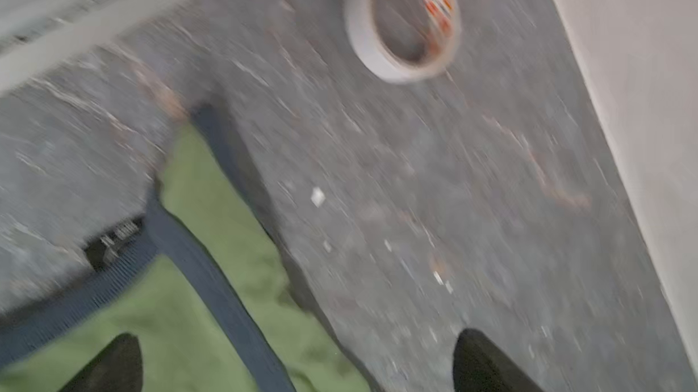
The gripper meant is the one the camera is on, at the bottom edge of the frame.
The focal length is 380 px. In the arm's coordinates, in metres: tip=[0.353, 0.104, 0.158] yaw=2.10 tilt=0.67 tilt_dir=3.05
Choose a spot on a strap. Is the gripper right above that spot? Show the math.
Strap: at (204, 201)
Going straight down, the gripper lands at: (188, 249)
Gap right in the picture ~ 0.009 m
Gap up in the picture ~ 0.028 m
Picture right, in the arm's axes = (cos(yaw), sin(yaw)) = (cos(2.10), sin(2.10)) = (-0.505, 0.863)
Picture up, in the arm's axes = (-sin(yaw), cos(yaw)) = (-0.863, -0.505)
Move = gap right * picture right + gap up * picture up = 0.009 * (-0.505, 0.863) + 0.028 * (-0.863, -0.505) = (-0.029, -0.006) m
Goal = tip + move = (0.353, 0.104) + (-0.029, -0.006) = (0.324, 0.098) m
Distance to move = sqrt((-0.029)**2 + (-0.006)**2) = 0.030 m
Lined up (within 0.02 m)? 0.030 >= 0.02, so no
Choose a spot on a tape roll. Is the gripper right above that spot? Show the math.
Tape roll: at (358, 12)
Going straight down, the gripper lands at: (188, 249)
Gap right in the picture ~ 0.113 m
Gap up in the picture ~ 0.152 m
Picture right, in the arm's axes = (cos(yaw), sin(yaw)) = (cos(2.10), sin(2.10)) = (-0.505, 0.863)
Picture up, in the arm's axes = (-sin(yaw), cos(yaw)) = (-0.863, -0.505)
Move = gap right * picture right + gap up * picture up = 0.113 * (-0.505, 0.863) + 0.152 * (-0.863, -0.505) = (-0.188, 0.021) m
Goal = tip + move = (0.353, 0.104) + (-0.188, 0.021) = (0.165, 0.125) m
Distance to move = sqrt((-0.188)**2 + 0.021**2) = 0.189 m
Lined up (within 0.02 m)? 0.189 >= 0.02, so no
